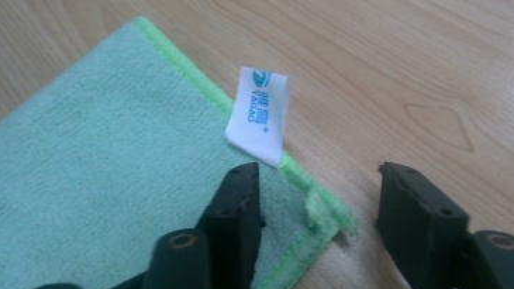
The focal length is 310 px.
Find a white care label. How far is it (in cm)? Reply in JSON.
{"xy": [254, 95], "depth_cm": 9.8}
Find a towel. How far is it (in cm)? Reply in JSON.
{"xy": [117, 157], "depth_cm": 11.5}
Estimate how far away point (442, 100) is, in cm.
12.7
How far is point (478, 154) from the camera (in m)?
0.12
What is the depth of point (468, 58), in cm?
13.4
